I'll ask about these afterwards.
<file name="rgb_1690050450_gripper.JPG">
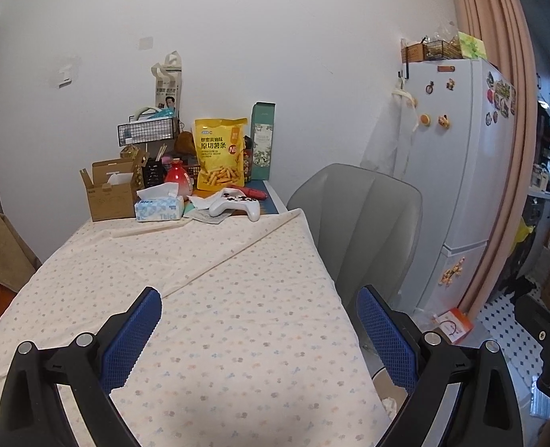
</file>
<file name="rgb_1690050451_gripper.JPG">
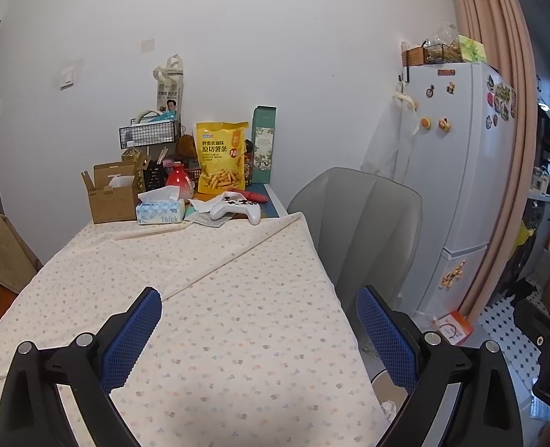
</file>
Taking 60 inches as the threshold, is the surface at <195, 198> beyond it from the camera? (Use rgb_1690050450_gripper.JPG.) no
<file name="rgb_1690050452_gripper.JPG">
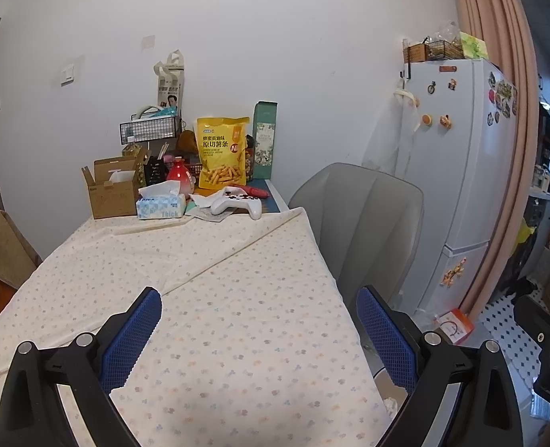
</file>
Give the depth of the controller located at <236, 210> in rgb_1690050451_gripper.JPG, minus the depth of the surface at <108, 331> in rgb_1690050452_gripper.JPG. 26.0 inches
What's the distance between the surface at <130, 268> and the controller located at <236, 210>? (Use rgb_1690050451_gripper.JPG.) 14.1 inches
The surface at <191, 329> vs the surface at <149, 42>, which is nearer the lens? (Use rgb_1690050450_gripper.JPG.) the surface at <191, 329>
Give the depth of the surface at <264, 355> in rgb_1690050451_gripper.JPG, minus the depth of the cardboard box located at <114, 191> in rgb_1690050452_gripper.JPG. -12.1 inches
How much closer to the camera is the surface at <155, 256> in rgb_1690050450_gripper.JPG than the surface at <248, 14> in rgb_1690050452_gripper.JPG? 13.1 inches
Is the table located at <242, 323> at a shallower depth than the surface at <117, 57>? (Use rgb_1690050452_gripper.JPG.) yes
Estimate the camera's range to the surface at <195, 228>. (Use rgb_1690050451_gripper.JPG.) 26.2 inches
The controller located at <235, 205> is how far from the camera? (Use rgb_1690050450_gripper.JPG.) 28.4 inches
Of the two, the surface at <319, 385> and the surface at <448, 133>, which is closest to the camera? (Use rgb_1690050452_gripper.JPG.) the surface at <319, 385>
